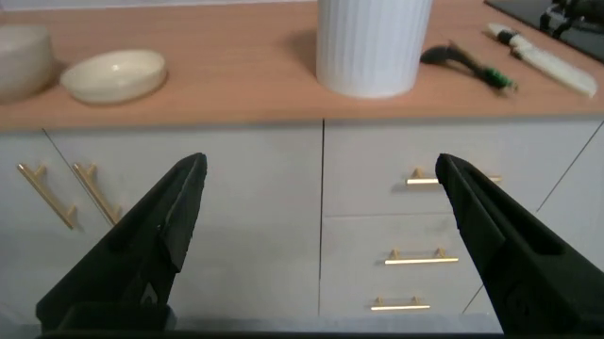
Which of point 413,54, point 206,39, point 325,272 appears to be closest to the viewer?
point 413,54

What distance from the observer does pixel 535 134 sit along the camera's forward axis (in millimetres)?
460

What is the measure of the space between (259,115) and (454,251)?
23.32 inches

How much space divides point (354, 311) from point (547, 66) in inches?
33.49

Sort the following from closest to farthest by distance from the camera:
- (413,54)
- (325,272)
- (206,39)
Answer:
1. (413,54)
2. (206,39)
3. (325,272)

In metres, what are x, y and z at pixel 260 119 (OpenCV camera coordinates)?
(-0.054, -0.066, 0.420)

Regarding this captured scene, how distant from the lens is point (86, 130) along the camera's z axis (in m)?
0.43

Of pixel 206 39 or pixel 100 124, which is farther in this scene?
pixel 206 39

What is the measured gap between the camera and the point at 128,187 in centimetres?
53.2

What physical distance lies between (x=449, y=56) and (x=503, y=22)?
0.29 m

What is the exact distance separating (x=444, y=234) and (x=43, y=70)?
30.24 inches

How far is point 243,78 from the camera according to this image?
0.47 m

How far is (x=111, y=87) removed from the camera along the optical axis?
397 mm

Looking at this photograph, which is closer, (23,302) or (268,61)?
(268,61)

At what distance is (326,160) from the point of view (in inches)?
19.49

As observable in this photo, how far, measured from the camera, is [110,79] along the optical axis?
441 mm

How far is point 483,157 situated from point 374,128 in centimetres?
19.8

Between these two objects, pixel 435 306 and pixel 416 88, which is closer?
pixel 416 88

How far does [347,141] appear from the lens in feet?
1.53

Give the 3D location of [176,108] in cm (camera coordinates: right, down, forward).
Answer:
(-16.7, -8.0, 41.7)

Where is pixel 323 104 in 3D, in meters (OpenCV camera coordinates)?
(0.029, -0.085, 0.414)

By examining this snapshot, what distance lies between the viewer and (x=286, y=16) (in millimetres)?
677

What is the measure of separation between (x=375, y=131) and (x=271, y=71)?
0.19 meters
